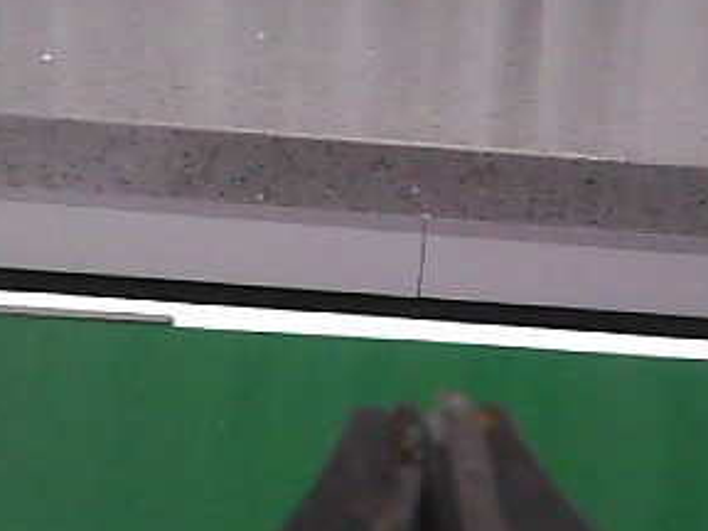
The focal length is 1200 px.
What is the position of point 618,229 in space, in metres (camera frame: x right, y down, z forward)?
(0.134, -0.018, 0.603)

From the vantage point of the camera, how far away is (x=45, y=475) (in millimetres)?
361

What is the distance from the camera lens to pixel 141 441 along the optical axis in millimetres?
381

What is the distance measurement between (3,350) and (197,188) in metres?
0.194

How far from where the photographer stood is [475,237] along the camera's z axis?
2.023 ft

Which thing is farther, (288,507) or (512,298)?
(512,298)

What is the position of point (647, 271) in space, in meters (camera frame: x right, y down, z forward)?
(0.153, 0.003, 0.620)

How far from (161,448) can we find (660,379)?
0.180 metres

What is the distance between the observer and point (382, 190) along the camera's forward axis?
0.602 meters

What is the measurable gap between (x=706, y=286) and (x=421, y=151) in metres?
0.168

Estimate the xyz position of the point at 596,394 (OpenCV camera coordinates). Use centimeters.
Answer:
(8.5, 4.5, 42.4)

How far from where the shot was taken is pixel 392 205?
1.988 feet

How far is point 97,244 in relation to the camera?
633 millimetres

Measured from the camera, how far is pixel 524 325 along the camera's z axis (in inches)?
24.98

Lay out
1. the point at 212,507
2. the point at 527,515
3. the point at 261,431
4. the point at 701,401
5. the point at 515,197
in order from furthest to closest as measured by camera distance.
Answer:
1. the point at 515,197
2. the point at 701,401
3. the point at 261,431
4. the point at 212,507
5. the point at 527,515

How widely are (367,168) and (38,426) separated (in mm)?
254

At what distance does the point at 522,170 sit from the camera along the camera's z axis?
0.592 metres

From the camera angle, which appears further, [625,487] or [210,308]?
[210,308]

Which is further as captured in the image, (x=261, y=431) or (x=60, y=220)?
(x=60, y=220)

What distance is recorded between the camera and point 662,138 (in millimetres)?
625

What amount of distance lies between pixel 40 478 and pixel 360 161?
0.910ft

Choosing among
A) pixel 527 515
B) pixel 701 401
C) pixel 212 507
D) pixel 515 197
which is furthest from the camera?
pixel 515 197

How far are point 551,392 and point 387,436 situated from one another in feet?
1.056
